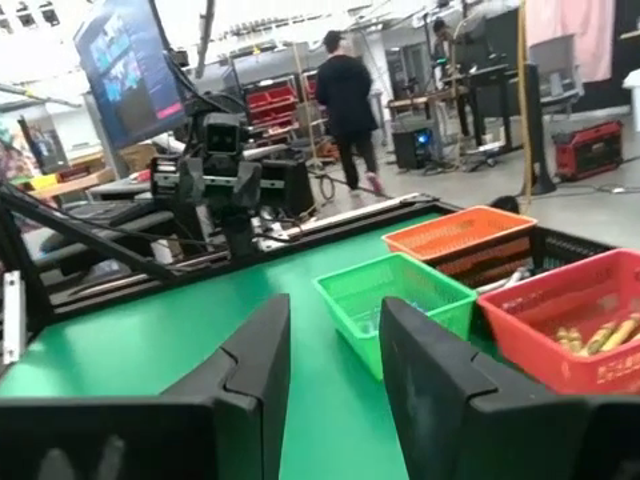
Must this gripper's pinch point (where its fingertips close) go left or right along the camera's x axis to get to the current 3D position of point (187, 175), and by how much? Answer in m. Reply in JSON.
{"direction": "left", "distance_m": 0.170}

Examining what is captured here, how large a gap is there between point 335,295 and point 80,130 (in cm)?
380.8

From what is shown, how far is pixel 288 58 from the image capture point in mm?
4451

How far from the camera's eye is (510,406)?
56 mm

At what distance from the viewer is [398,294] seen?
1.666 feet

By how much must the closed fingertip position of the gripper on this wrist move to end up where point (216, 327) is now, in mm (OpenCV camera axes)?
(-132, 89, 418)

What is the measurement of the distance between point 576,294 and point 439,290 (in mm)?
123

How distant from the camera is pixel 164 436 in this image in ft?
0.12

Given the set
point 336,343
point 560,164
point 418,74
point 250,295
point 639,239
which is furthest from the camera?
point 418,74

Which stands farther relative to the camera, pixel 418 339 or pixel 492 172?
pixel 492 172

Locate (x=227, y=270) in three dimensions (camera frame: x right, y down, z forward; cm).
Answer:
(-15.4, 5.0, 70.6)

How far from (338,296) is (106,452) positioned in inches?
18.37

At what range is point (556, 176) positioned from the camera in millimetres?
3174

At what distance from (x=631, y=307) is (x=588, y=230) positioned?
2.10m

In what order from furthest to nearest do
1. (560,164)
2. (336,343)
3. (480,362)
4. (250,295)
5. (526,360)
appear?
(560,164) → (250,295) → (336,343) → (526,360) → (480,362)

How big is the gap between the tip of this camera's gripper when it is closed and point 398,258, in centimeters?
39.8

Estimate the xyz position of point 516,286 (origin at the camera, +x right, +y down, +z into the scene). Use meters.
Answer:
(0.172, 0.041, 0.390)

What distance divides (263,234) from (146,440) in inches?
28.59

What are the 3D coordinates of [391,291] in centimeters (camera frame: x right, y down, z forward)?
(8.3, 6.0, 51.4)

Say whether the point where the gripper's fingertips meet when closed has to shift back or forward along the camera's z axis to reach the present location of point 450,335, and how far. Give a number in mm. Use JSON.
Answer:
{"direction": "back", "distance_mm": 27}

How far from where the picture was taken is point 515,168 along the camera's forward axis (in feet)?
10.60

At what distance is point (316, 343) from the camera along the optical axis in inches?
17.49

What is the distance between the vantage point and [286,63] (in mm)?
4454

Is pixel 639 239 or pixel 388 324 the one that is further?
pixel 639 239

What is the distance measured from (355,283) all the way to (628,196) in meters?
2.67

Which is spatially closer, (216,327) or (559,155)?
(216,327)

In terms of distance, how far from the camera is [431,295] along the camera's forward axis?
17.11 inches
